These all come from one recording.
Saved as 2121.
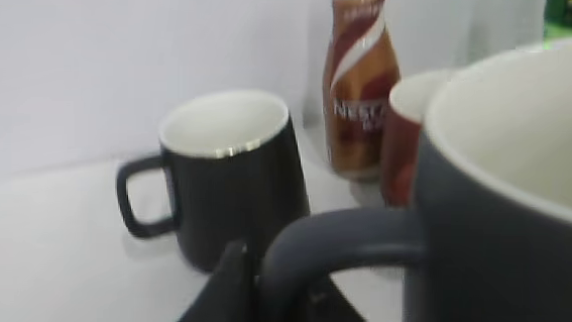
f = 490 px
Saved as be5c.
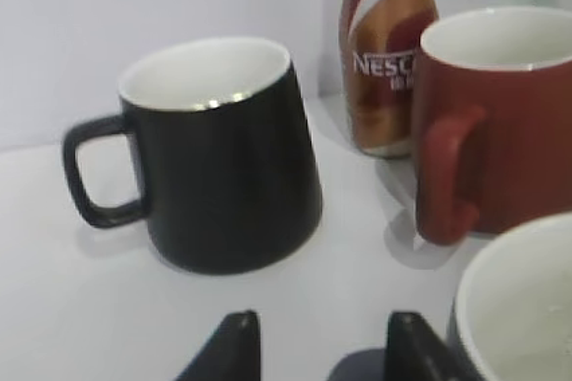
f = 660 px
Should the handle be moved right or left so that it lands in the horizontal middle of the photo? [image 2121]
Right.
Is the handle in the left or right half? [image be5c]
Right.
